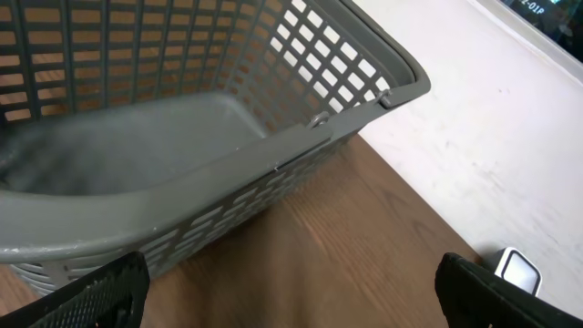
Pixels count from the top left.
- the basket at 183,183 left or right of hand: Left
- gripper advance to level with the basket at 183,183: 0.03 meters
